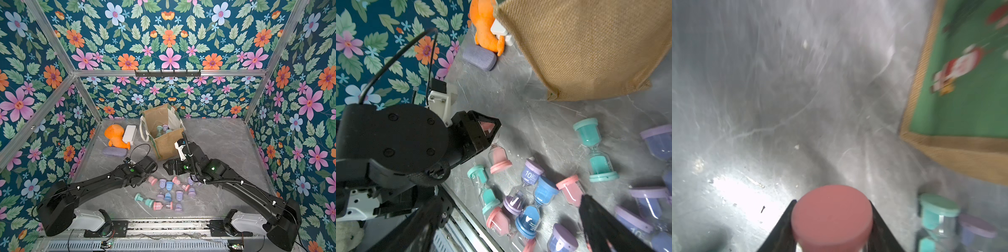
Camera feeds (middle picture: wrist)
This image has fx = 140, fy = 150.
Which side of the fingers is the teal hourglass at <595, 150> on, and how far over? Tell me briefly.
Estimate: 0.162 meters right.
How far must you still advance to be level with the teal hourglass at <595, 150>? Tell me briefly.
Approximately 0.149 meters.
